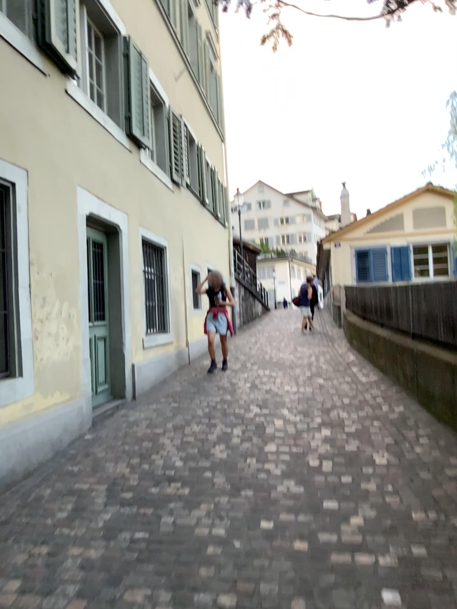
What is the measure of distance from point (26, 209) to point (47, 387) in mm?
1422

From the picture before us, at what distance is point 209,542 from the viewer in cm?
270

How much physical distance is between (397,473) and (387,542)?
1.05 m

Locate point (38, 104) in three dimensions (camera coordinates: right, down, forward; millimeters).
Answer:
(-1517, -1549, 4055)

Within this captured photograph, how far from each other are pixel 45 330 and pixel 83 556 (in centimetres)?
201

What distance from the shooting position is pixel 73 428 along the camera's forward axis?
4535mm

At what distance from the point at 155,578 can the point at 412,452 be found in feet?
7.92

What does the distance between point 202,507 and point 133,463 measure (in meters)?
0.99

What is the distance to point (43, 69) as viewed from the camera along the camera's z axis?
163 inches

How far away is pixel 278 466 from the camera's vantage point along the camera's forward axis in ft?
12.6

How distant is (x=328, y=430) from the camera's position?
15.9 ft

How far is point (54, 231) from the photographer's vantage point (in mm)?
4309

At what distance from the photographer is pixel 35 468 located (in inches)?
149

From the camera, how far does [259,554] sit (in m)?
2.58

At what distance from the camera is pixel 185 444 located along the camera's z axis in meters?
4.39

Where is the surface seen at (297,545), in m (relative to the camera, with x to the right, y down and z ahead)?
(0.37, 1.30, 2.66)

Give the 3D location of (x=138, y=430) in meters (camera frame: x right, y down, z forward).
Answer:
(-0.86, 1.28, 4.87)
